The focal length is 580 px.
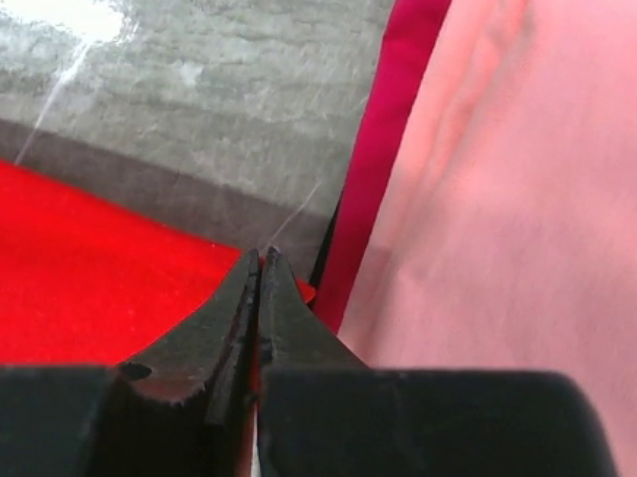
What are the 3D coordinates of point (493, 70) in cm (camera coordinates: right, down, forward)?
(4.3, -4.1, 14.1)

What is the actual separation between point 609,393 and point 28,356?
0.621ft

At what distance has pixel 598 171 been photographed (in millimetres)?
149

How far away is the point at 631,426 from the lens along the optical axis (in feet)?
0.574

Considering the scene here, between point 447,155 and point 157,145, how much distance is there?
105 mm

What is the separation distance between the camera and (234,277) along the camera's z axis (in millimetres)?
124

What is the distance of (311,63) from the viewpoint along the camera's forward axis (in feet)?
0.651

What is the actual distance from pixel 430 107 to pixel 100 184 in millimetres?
120

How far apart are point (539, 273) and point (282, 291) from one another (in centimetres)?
8.0

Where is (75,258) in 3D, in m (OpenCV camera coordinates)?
(-0.086, 0.007, 0.198)

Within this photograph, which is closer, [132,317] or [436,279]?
[436,279]

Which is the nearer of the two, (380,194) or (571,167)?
(571,167)

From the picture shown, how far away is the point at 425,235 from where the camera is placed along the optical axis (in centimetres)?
15.3

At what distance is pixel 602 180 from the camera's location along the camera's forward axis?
0.150 metres

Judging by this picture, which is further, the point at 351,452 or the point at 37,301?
the point at 37,301

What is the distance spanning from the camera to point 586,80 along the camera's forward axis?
13.8 cm

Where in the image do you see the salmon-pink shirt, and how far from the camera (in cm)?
[566,142], 14.4 cm

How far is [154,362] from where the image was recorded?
8.0 cm

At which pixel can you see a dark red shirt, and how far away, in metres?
(396, 111), 0.186 metres
